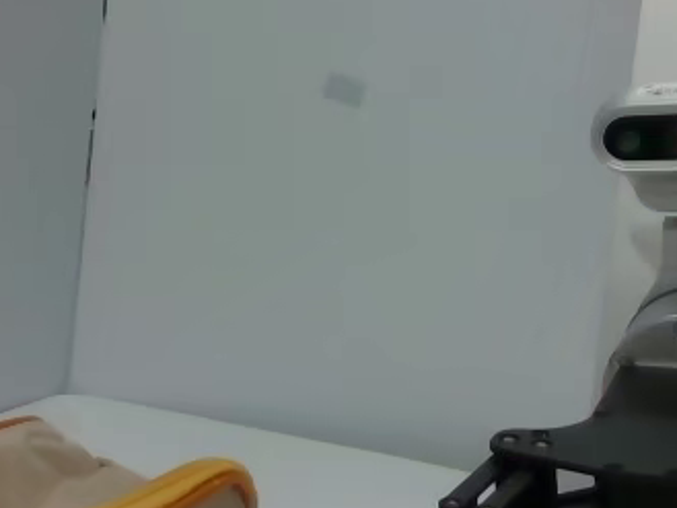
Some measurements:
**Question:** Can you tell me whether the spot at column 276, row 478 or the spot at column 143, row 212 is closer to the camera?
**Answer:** The spot at column 276, row 478

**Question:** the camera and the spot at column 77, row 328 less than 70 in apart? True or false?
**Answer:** True

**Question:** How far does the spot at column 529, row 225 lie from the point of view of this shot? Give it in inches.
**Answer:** 35.7 in

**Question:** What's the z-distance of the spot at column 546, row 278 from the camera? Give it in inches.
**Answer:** 35.7 in

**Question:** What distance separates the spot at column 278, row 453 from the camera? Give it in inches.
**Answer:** 35.4 in

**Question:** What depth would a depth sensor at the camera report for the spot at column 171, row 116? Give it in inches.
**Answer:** 39.0 in

